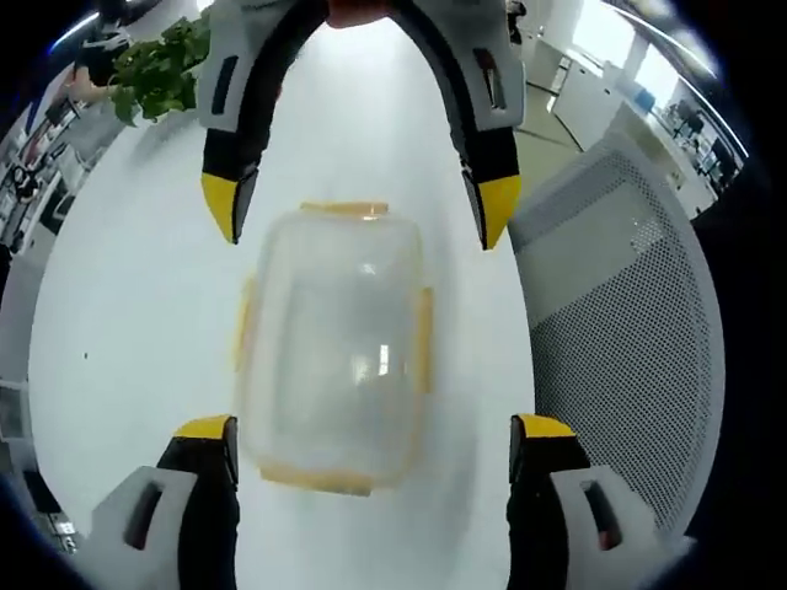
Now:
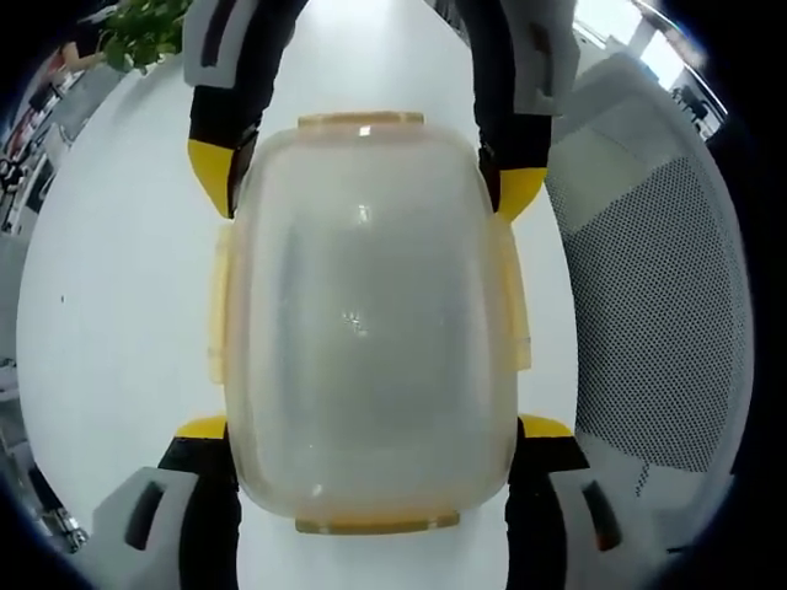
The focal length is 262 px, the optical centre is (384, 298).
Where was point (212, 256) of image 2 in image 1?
[230, 363]
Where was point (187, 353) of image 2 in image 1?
hidden
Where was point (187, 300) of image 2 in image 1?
[212, 395]
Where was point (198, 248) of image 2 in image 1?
[217, 353]
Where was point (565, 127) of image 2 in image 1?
[550, 221]
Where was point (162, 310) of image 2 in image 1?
[190, 398]
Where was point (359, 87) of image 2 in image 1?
[352, 188]
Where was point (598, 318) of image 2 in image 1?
[567, 404]
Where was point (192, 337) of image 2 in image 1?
hidden
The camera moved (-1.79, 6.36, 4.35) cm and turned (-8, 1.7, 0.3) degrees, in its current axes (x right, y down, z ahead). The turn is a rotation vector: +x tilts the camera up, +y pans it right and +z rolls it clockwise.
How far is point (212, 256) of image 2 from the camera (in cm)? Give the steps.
Match in image 1: (230, 363)
Lens distortion: too large to triangulate
Estimated depth ~ 16.6 cm
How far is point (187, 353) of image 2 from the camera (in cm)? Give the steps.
Match in image 1: hidden, so can't triangulate
Estimated depth ~ 15.0 cm
